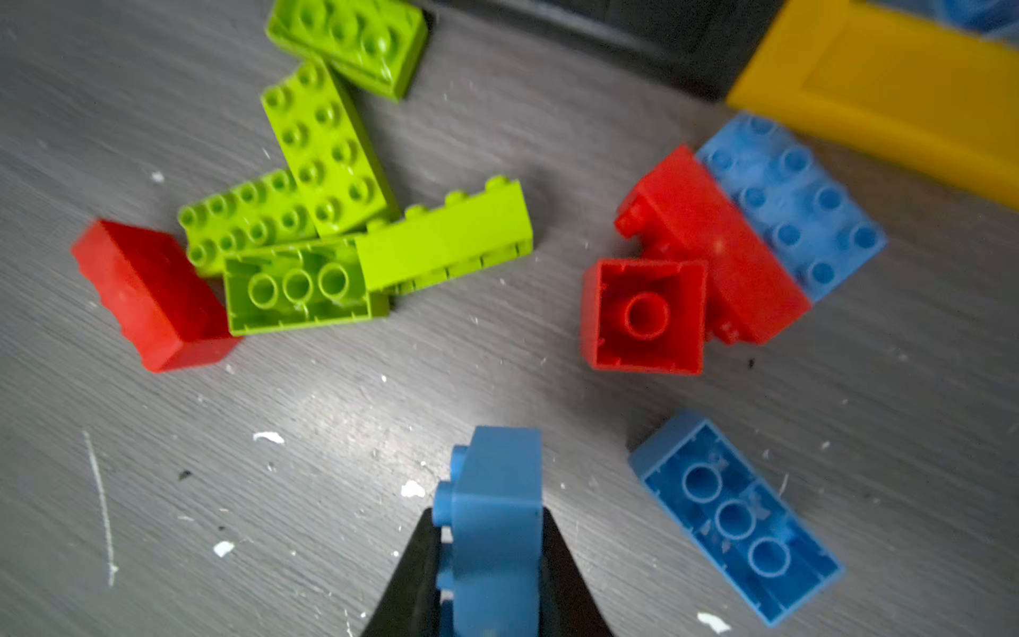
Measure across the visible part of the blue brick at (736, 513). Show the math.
True size: about 3.0 cm
Edge pixels: (700, 546), (768, 485)
Size in the image = sqrt((768 - 700)^2 + (546 - 485)^2) = 91 px
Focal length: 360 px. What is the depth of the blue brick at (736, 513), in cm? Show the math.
Distance = focal length * true size / size in the image = 360 * 3.0 / 91 = 11.9 cm
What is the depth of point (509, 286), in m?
0.155
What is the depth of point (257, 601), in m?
0.177
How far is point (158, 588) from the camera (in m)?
0.185
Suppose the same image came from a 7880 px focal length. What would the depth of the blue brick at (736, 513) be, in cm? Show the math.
Distance = focal length * true size / size in the image = 7880 * 3.0 / 91 = 259.8 cm
